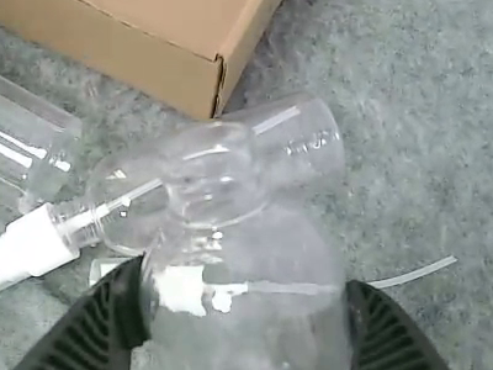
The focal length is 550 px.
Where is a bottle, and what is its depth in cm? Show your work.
Location: (243, 276)
Endpoints: (147, 318), (342, 301)
Size in pixels = sqrt((342 - 147)^2 + (318 - 301)^2) = 196 px
True size ≈ 4.5 cm
Distance from the camera = focal length * true size / size in pixels = 550 * 4.5 / 196 = 12.6 cm
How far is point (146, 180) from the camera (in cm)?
19.7
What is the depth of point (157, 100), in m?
0.245
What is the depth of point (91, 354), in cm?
10.3
